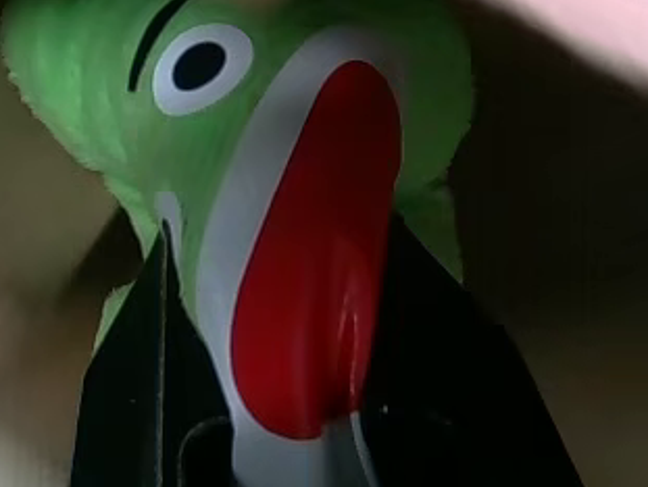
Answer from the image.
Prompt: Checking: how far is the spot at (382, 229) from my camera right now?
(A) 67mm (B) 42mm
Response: A

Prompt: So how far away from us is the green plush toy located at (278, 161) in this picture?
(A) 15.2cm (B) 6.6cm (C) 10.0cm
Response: B

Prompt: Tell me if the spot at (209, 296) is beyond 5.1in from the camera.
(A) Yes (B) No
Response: B

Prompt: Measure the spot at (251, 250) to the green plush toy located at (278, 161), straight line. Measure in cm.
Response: 0.8cm.

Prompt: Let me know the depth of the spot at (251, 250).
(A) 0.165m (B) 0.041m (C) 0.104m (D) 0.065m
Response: D

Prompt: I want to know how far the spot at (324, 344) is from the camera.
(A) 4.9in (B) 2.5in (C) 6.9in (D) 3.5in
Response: B

